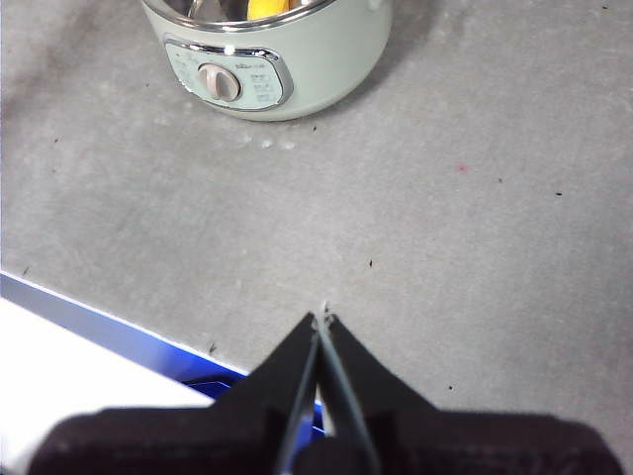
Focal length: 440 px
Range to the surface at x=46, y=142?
Approx. 50.9 cm
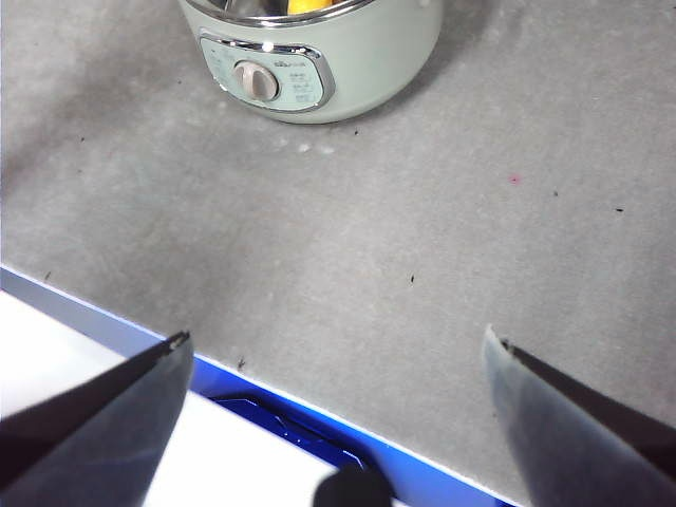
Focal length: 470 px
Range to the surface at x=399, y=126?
Approx. 47.1 cm
